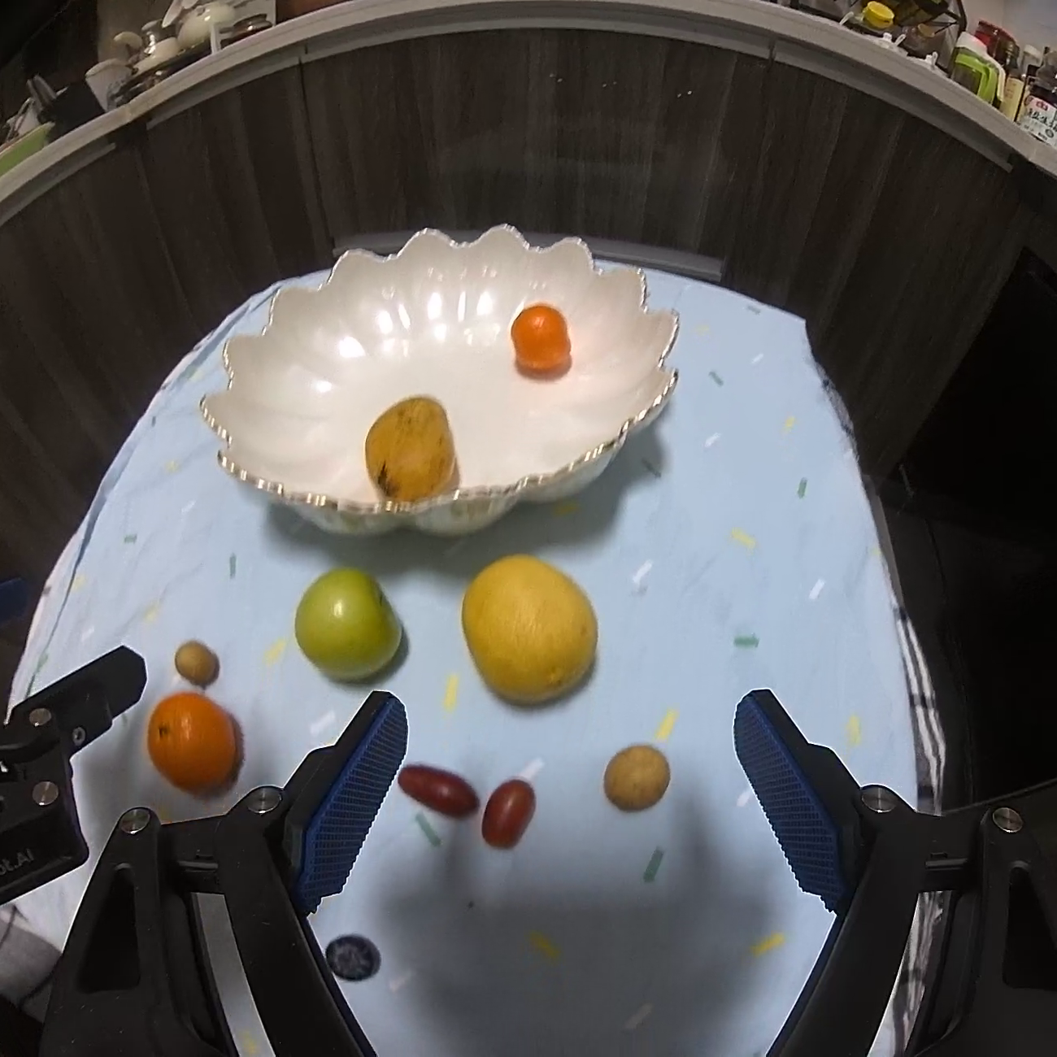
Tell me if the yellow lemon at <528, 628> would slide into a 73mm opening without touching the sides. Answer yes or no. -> Yes
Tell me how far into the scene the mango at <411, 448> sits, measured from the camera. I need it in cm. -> 23.7cm
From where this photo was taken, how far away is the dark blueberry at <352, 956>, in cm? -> 13.9cm
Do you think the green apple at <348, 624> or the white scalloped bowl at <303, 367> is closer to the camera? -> The green apple
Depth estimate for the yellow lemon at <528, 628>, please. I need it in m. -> 0.183m
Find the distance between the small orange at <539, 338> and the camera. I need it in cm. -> 29.9cm
